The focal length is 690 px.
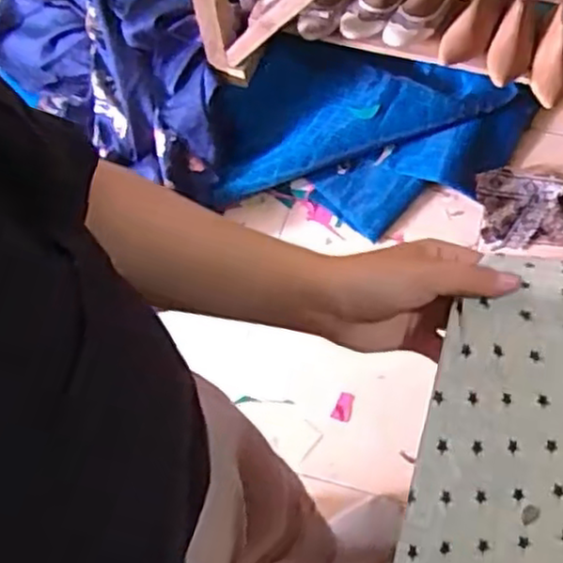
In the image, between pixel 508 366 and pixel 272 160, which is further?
pixel 272 160

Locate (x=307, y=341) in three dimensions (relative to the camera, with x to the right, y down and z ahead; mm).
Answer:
(53, 110, 1345)

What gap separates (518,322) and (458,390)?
0.173 ft

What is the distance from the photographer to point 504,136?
1487 millimetres

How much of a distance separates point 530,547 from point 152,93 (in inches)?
49.69

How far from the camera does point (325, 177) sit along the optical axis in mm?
1471

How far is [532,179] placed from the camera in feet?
4.600

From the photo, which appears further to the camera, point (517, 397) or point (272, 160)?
point (272, 160)

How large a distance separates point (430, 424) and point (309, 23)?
1.104 metres

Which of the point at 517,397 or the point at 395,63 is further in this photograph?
the point at 395,63

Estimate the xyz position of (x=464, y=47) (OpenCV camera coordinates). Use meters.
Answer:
(0.361, -0.460, 1.292)

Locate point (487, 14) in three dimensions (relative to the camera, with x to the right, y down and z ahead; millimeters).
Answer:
(405, -524, 1277)

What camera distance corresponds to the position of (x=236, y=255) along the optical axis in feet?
1.396

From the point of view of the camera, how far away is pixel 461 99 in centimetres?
142.0

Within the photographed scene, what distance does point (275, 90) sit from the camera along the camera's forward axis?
144.1 centimetres

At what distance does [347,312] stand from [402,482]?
950 millimetres

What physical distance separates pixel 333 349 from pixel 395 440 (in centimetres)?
19.9

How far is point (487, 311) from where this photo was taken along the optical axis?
0.395 metres

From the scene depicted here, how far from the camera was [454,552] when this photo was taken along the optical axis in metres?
0.371

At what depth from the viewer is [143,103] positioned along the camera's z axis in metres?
1.442

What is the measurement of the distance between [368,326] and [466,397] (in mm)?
68
